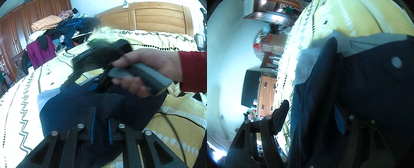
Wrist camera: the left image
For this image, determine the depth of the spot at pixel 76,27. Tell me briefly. About 119.5 cm from the camera.
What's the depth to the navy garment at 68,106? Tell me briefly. About 19.9 cm.
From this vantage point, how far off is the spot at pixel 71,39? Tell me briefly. It's 117.3 cm away.
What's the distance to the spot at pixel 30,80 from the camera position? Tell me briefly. The spot at pixel 30,80 sits about 59.8 cm away.
